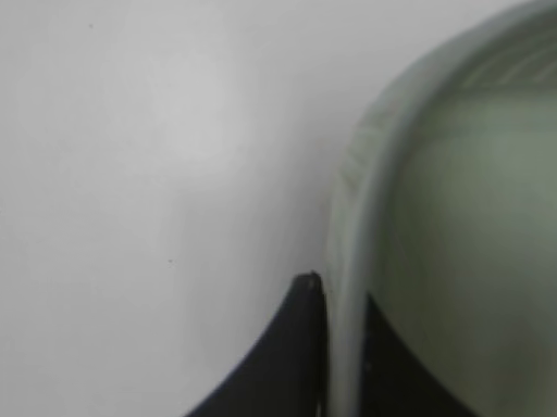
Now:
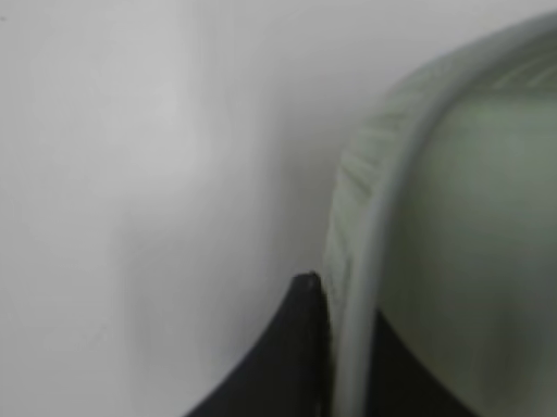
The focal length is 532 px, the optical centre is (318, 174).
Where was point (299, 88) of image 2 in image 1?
[322, 64]
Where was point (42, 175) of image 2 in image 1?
[135, 133]
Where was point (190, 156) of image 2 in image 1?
[242, 118]
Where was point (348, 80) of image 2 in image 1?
[359, 57]
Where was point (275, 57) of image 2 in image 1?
[304, 41]
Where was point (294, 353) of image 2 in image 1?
on the gripper
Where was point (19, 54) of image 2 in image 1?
[118, 45]
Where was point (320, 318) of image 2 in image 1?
on the gripper
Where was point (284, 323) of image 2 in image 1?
on the gripper
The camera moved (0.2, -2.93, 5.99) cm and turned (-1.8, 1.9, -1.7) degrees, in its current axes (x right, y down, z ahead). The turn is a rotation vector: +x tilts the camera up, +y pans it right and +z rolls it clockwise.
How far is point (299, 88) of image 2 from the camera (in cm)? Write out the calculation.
Match in image 1: (322, 64)
Lens distortion: small
Without the rotation = (322, 64) rotated by (1.8, -1.9, 1.7) degrees = (308, 46)
Disparity in y = 46 − 88 = -42 px
Pixels from centre = 46 − 174 = -128 px
Depth = (focal length × move down − pixels from centre × move ahead) / disparity = (532 × (-2.93) − (-128) × 5.99) / (-42) = (-1558.76 − (-766.72)) / (-42) = -792.04 / (-42) = 18.9 cm
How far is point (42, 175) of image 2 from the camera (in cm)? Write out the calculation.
Match in image 1: (135, 133)
Lens distortion: small
Without the rotation = (135, 133) rotated by (1.8, -1.9, 1.7) degrees = (116, 110)
Disparity in x = 116 − 42 = 74 px
Pixels from centre = 116 − 318 = -202 px
Depth = (focal length × move right − pixels from centre × move ahead) / disparity = (532 × 0.2 − (-202) × 5.99) / 74 = (106.4 − (-1209.98)) / 74 = 1316.38 / 74 = 17.8 cm
